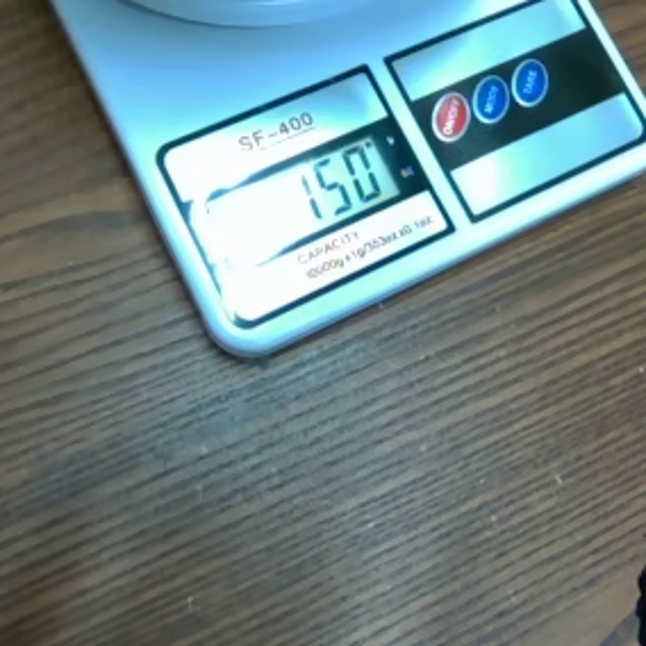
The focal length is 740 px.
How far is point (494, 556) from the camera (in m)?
0.197
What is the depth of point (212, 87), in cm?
21.0
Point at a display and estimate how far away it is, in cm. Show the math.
Location: (317, 194)
Edges: (214, 239), (388, 166)
Size in the image = √((388 − 214)² + (239 − 166)²) = 189 px
Physical size ≈ 5.4 cm
Distance = focal length × physical size ÷ size in the image = 740 × 5.4 ÷ 189 = 21.1 cm
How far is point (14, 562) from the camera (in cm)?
18.6
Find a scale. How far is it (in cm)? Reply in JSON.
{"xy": [371, 114], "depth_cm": 21.4}
